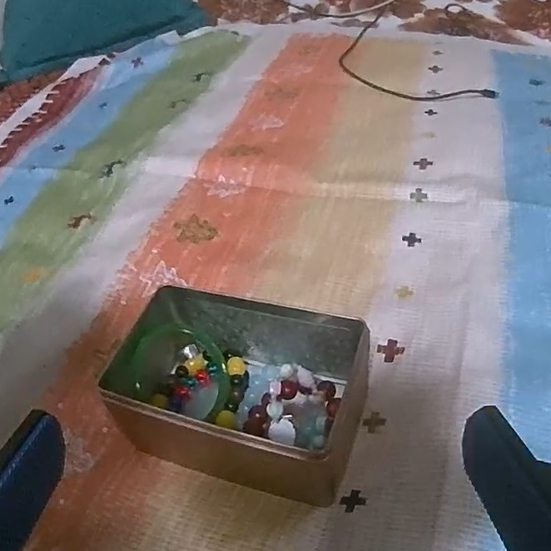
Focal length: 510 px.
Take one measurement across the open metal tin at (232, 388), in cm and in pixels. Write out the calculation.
True size ≈ 11.0 cm
Opposite edges: (209, 475), (256, 301)
Size in the image = sqrt((256 - 209)^2 + (475 - 301)^2) = 180 px
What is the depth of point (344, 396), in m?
0.26
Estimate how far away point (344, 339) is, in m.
0.30
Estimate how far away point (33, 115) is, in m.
0.71
